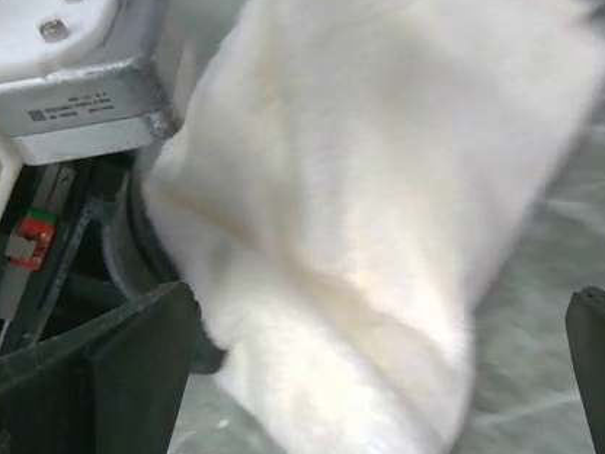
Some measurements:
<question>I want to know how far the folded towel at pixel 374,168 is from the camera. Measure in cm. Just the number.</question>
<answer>26</answer>
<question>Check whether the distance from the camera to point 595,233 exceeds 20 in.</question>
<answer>Nope</answer>
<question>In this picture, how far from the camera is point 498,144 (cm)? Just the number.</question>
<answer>25</answer>
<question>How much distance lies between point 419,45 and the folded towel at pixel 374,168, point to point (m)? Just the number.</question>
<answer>0.05</answer>
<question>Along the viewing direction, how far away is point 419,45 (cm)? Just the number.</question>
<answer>24</answer>
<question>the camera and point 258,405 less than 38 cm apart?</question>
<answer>Yep</answer>
